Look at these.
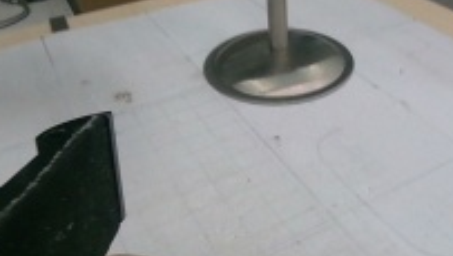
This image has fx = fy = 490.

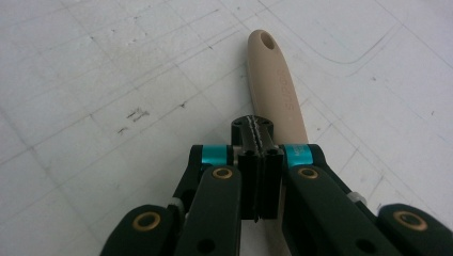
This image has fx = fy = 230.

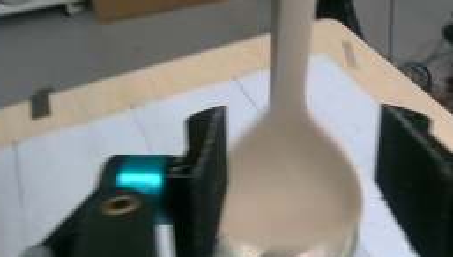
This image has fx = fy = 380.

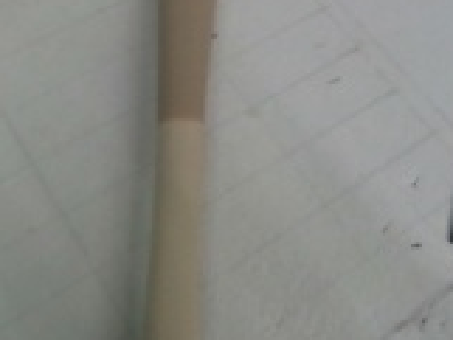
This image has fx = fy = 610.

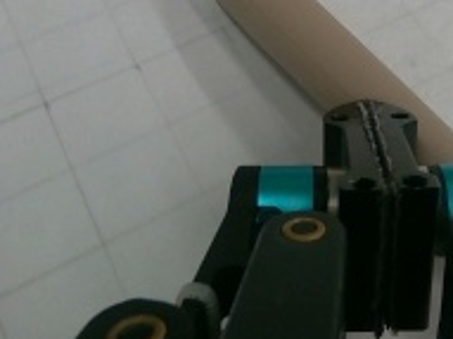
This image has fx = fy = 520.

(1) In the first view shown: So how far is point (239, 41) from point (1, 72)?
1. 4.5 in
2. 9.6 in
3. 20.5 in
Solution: 2
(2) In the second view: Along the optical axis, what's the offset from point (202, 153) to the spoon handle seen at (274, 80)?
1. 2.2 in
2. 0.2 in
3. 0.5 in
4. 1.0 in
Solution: 4
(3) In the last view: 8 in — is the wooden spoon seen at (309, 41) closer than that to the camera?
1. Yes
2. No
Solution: 1
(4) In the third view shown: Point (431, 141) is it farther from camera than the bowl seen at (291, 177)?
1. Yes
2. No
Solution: 2
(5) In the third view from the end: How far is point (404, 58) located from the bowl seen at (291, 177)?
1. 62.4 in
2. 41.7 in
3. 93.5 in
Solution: 1
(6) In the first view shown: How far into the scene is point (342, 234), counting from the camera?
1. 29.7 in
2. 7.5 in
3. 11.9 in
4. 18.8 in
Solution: 3
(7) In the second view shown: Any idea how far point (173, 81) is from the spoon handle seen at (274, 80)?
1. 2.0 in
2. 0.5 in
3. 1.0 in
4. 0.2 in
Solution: 1
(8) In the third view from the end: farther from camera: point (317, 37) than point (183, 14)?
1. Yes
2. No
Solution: 2
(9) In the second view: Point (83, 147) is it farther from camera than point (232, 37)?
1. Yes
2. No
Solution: 2
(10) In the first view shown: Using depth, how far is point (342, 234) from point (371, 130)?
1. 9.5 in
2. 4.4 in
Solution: 2
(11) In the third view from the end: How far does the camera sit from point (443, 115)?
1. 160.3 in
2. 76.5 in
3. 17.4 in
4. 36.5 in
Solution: 3
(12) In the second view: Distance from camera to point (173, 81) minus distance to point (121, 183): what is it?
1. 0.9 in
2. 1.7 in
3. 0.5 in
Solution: 1
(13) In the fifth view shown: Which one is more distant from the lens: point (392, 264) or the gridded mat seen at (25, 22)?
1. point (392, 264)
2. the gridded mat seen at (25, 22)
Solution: 2
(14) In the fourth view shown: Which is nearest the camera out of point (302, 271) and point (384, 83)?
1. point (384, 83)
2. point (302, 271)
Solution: 2
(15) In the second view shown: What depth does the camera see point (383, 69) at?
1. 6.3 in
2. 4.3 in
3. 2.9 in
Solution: 1
